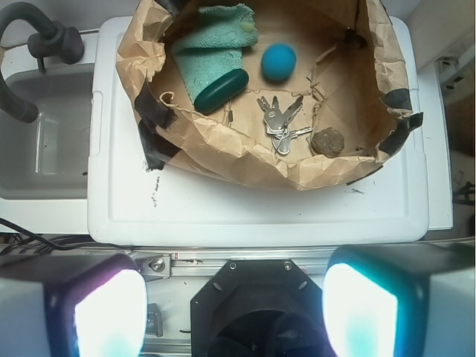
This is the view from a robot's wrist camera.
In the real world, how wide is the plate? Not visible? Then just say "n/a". n/a
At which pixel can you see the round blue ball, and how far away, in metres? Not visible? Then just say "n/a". (279, 62), 0.260 metres
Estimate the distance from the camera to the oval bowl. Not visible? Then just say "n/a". n/a
